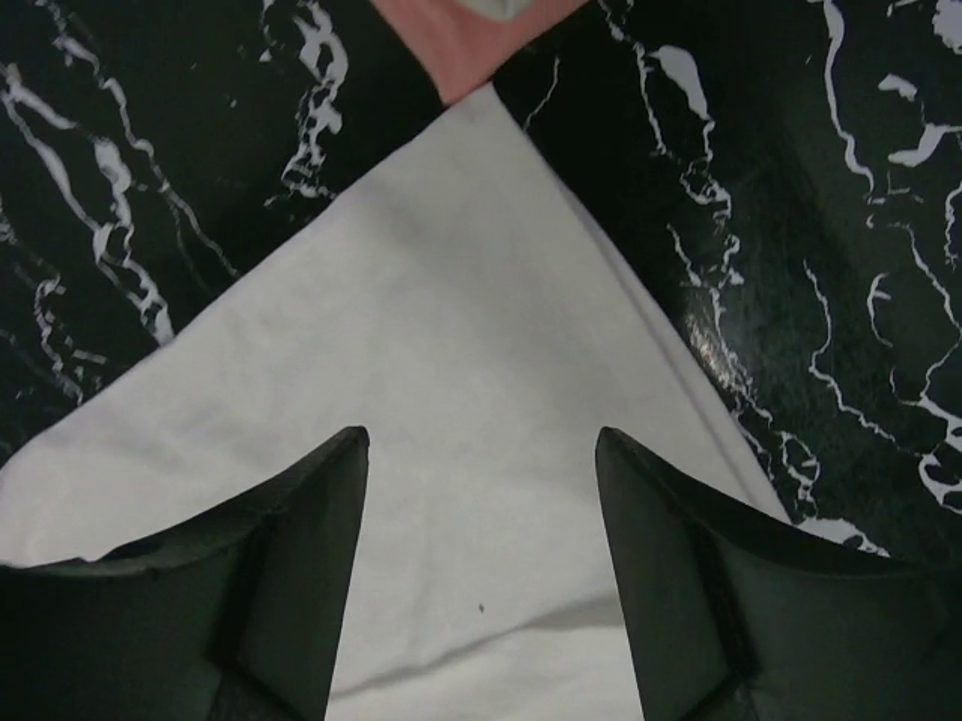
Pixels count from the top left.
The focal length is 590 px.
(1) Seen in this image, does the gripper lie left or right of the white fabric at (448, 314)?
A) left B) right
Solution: B
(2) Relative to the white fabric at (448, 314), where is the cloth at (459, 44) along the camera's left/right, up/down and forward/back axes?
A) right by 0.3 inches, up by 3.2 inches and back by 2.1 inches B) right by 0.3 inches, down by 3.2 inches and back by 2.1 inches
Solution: A
